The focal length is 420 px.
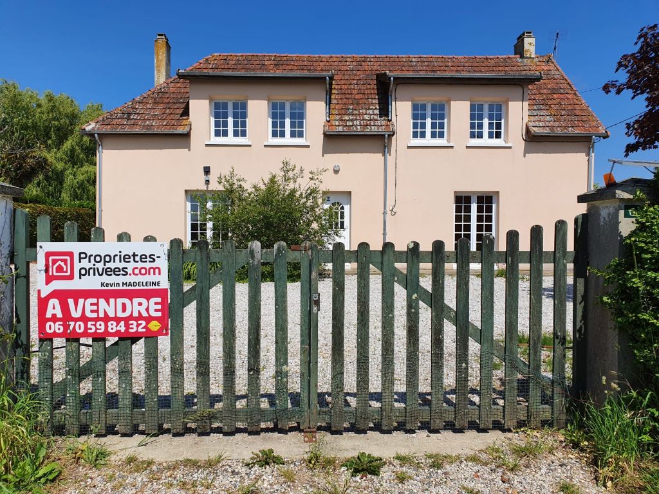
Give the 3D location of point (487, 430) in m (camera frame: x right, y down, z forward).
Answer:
(1.29, 1.50, 3.41)

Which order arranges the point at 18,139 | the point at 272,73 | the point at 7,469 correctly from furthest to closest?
the point at 18,139, the point at 272,73, the point at 7,469

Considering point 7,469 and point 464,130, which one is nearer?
point 7,469

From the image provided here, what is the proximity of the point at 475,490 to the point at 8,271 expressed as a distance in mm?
3614

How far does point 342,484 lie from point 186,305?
171cm

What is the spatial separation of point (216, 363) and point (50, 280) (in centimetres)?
231

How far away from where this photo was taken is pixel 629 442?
288 centimetres

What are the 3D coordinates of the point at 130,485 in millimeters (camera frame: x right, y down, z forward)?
(-1278, 1535, 2684)

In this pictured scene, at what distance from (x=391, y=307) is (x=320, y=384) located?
1577 millimetres

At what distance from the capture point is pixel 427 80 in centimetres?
1314

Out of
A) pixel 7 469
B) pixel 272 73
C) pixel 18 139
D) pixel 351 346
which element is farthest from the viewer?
pixel 18 139

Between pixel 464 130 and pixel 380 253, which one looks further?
pixel 464 130

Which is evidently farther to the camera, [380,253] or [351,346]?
[351,346]

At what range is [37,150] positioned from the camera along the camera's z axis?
24891 millimetres

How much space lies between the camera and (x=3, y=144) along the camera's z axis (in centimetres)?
2225

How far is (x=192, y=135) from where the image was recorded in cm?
1323

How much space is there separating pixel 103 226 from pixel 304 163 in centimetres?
680

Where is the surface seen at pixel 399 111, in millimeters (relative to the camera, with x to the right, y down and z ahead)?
(2265, -4353, 13398)

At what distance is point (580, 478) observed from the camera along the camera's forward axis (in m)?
2.79

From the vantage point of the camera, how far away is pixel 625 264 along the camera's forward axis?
9.75 feet

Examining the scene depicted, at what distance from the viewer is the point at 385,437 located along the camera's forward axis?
3.27 meters

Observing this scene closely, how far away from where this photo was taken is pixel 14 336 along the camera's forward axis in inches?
118

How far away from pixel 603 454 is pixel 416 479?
4.45 feet
